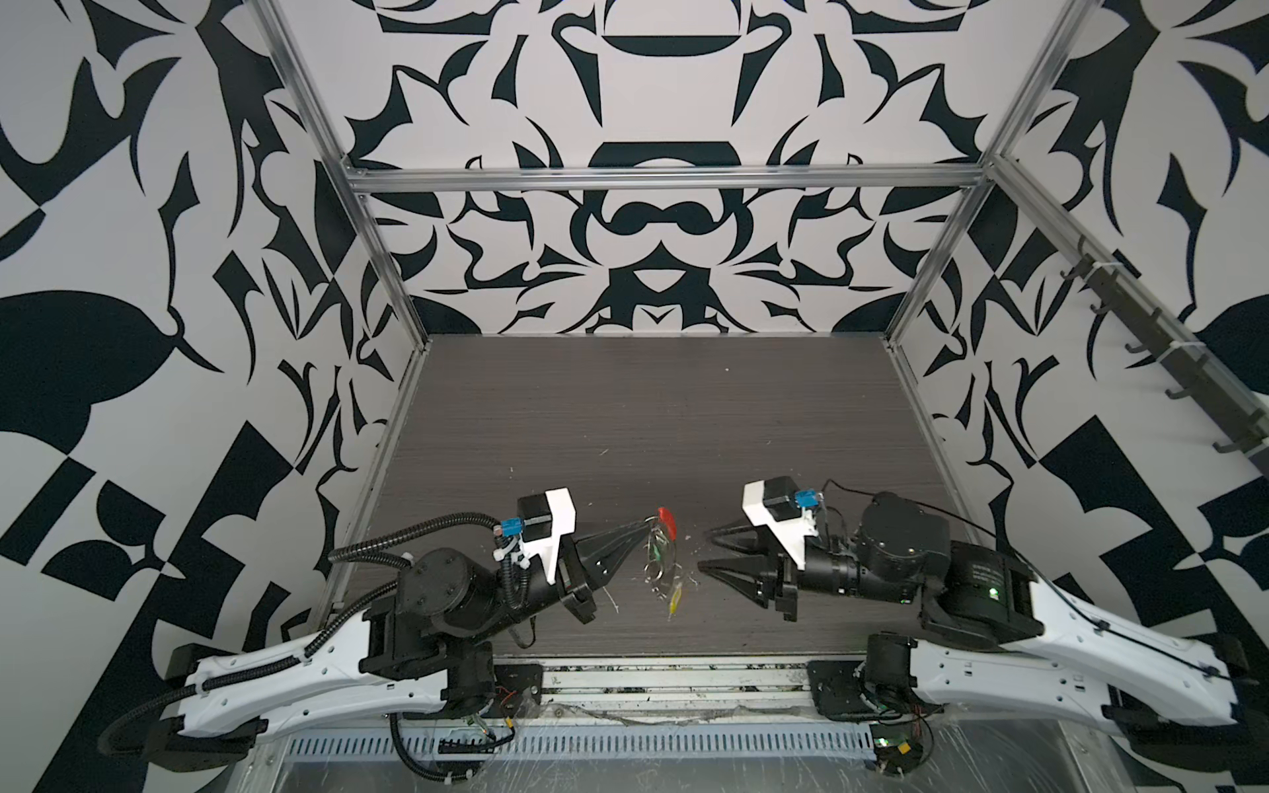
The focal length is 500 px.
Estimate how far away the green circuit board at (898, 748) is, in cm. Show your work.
Real size ~ 7.1 cm
Edges: (872, 748), (924, 748)
Size in the image = 924 - 872 = 52 px
Depth = focal length * real size / size in the image = 500 * 7.1 / 52 = 68.3 cm
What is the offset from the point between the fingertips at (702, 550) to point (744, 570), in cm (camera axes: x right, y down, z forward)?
3.4, 0.2, -5.4
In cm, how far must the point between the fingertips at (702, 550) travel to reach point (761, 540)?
6.4
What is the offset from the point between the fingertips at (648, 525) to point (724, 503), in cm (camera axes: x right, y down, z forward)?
7.1, -3.4, -5.0
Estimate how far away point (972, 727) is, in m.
0.720
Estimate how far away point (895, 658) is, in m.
0.668
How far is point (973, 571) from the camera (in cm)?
44.8
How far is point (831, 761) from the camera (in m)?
0.699
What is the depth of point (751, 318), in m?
1.242
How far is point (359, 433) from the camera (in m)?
1.028
